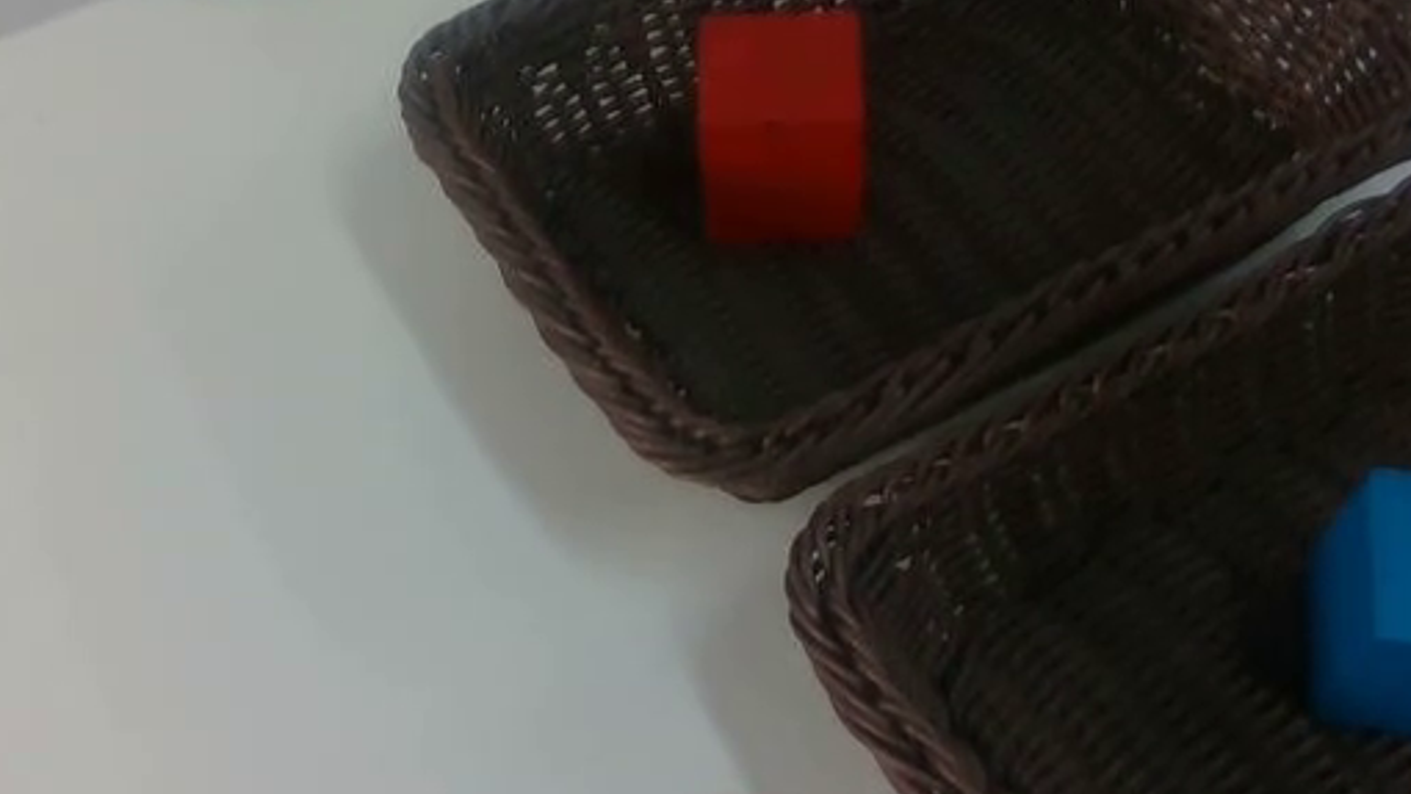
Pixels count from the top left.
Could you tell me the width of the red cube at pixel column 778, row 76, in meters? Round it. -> It's about 0.05 m across.
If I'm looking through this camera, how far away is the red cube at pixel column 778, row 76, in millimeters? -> About 501 mm.
